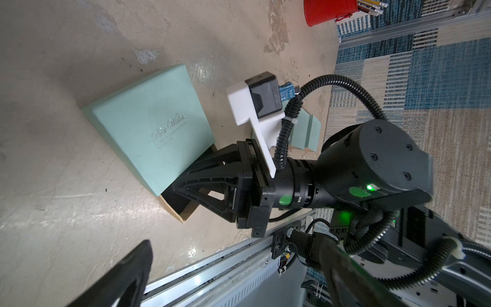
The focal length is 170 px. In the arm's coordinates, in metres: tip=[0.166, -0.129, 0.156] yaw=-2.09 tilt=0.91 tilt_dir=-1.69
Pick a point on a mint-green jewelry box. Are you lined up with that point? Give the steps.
Mint-green jewelry box: at (151, 127)
Going straight down, the gripper lands at: (155, 195)
Offset right in the picture ≈ 0.001 m
Offset up in the picture ≈ 0.058 m
Picture right, in the arm's axes = (cos(yaw), sin(yaw)) = (cos(-2.09), sin(-2.09)) = (-0.496, -0.868)
Picture up, in the arm's axes = (-sin(yaw), cos(yaw)) = (0.868, -0.496)
Move = offset right · picture right + offset up · picture up = 0.001 · (-0.496, -0.868) + 0.058 · (0.868, -0.496) = (0.050, -0.030) m
Target = tip + move = (0.166, -0.129) + (0.050, -0.030) = (0.216, -0.159) m
Distance to move = √(0.050² + (-0.030)²) = 0.058 m
Lined up (within 0.02 m)? 0.058 ≥ 0.02, so no
